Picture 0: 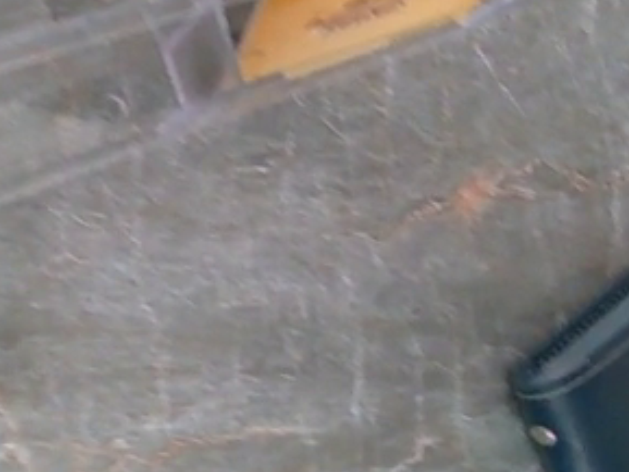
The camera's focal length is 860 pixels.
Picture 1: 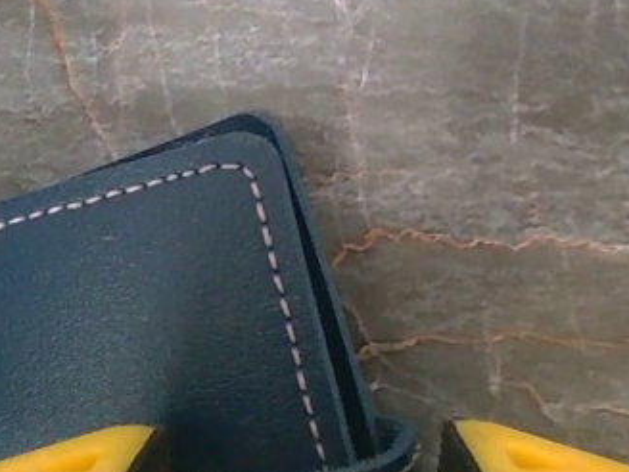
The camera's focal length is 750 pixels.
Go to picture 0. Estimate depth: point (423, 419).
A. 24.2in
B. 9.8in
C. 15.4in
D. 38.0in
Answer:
B.
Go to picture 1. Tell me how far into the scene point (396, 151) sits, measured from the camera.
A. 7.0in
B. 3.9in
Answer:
B.
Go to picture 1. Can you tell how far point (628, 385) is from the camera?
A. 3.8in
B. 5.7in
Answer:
A.
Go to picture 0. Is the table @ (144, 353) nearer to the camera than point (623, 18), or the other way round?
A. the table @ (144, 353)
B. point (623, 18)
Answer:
A.
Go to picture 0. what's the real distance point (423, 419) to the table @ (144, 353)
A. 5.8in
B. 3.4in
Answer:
B.
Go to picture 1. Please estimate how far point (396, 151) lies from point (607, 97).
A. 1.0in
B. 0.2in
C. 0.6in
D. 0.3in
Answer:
A.
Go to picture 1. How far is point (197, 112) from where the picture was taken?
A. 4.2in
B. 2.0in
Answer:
A.
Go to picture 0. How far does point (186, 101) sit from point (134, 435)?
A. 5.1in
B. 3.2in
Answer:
B.
